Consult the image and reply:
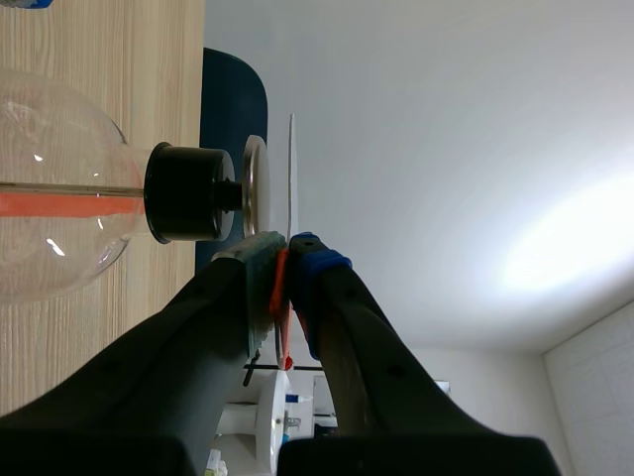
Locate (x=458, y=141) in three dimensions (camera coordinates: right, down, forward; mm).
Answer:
(413, -288, 1180)

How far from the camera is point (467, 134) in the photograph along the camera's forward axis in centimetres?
115.5

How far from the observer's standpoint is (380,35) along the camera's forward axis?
0.94 m

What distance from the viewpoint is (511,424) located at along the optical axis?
7.708 ft

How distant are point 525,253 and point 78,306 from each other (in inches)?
66.74

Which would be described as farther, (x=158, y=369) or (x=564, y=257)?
(x=564, y=257)

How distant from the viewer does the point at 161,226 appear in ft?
0.46

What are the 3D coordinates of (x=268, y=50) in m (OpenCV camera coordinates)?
(-0.137, -0.469, 0.974)

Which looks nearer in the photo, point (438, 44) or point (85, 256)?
point (85, 256)

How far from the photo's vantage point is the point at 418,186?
133.6 centimetres

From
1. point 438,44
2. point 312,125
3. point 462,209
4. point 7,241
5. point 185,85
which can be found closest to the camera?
point 7,241

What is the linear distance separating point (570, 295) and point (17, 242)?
87.64 inches

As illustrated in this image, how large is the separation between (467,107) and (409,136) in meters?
0.18

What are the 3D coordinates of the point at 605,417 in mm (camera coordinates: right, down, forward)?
(1491, 961, 2013)

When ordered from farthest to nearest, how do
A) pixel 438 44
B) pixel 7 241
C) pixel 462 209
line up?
1. pixel 462 209
2. pixel 438 44
3. pixel 7 241

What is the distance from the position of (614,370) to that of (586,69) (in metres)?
1.71

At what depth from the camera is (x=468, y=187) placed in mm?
1332

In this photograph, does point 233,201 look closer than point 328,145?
Yes

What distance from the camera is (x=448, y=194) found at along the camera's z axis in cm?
136.3

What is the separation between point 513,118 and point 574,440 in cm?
211.3

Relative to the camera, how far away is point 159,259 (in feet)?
1.40

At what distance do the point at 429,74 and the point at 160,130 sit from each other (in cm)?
81.5

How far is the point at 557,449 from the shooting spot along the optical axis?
2277mm
